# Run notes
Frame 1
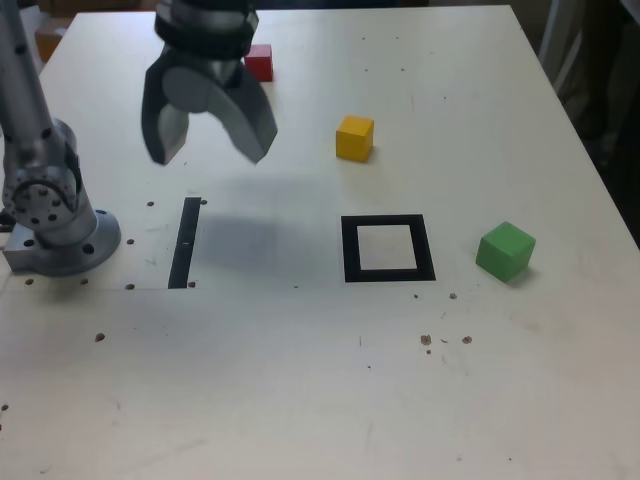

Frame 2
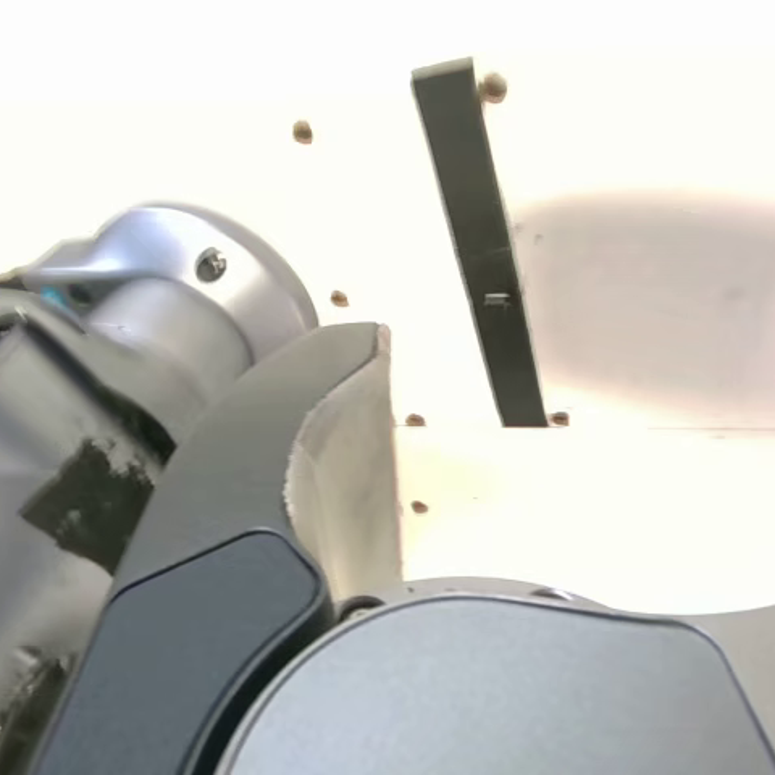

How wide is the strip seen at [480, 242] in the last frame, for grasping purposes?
0.019 m
